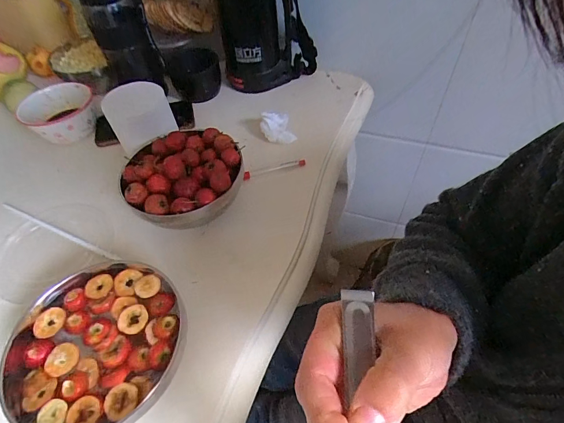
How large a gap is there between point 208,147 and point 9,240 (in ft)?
0.927

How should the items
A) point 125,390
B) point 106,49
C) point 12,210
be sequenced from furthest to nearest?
point 106,49 > point 12,210 > point 125,390

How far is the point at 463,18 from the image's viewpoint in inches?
20.96

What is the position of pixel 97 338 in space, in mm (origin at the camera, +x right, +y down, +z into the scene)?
(-165, 114, 304)

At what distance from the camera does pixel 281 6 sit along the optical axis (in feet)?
1.837

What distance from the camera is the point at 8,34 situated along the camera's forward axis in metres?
0.642

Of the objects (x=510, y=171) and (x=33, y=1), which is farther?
(x=33, y=1)

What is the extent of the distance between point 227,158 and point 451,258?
270 mm

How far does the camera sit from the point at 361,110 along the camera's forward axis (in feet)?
1.971

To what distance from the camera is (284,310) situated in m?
0.385

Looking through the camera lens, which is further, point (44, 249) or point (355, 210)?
point (355, 210)

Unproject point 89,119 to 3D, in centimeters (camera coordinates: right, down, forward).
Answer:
(-30.2, -14.4, 53.4)

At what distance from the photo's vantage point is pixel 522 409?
0.770 ft

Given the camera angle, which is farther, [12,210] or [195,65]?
[195,65]

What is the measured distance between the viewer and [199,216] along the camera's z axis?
1.273 feet

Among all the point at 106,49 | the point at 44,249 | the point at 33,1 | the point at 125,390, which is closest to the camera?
the point at 125,390

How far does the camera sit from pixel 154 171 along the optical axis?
1.314 feet

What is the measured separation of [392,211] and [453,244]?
63.6 cm

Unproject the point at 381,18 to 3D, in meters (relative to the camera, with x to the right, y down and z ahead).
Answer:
(0.164, -0.319, 0.562)

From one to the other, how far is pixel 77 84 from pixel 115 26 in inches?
5.17

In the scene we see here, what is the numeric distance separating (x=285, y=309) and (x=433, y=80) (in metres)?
0.502

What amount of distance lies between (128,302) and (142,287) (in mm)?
18

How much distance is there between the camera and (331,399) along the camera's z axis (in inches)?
6.18
